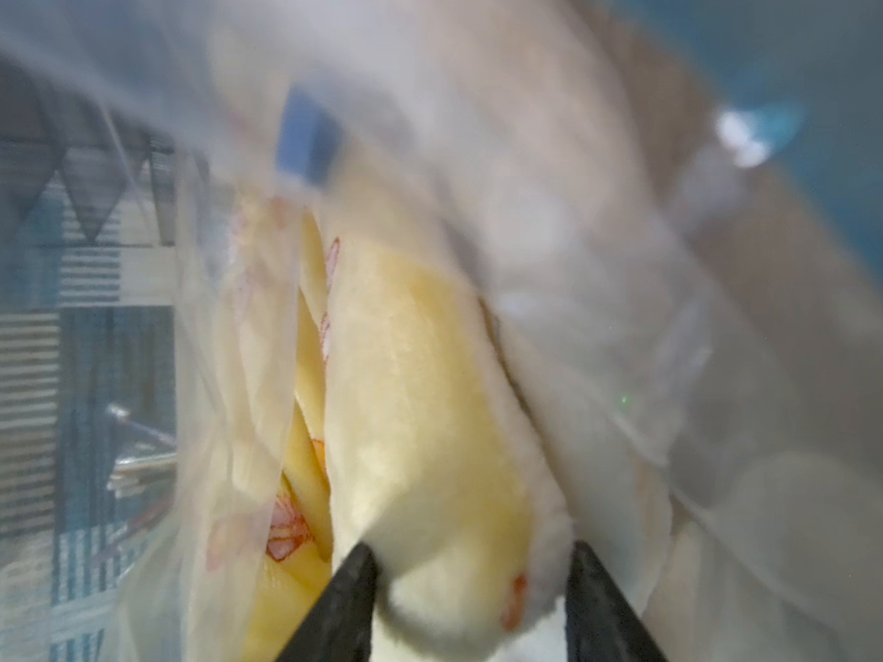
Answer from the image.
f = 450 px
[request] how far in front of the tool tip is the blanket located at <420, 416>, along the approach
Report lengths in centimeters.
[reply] 0.9
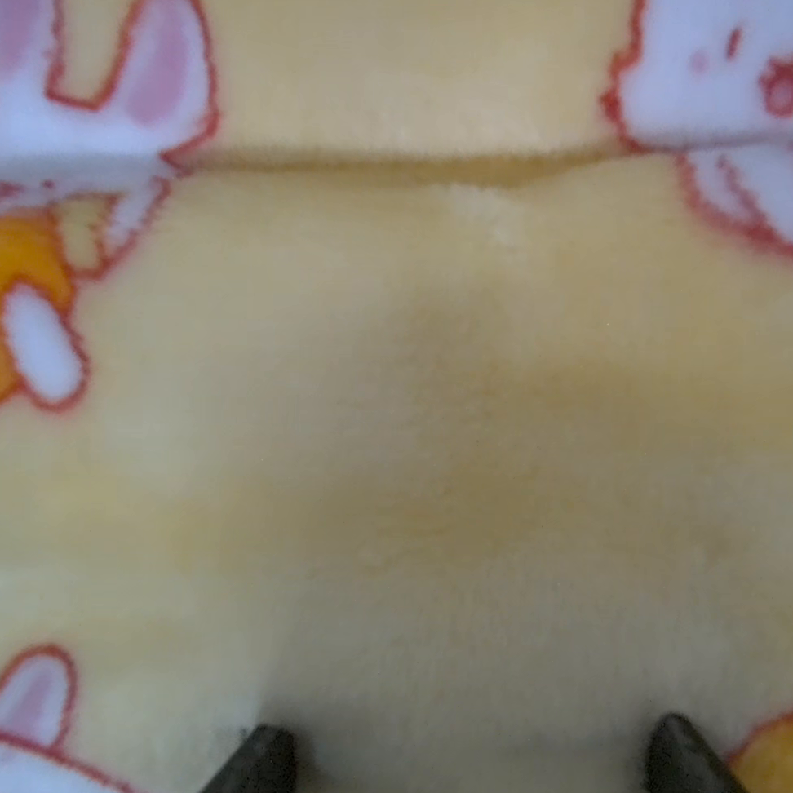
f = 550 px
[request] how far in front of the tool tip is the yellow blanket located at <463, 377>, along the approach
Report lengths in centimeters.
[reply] 2.7
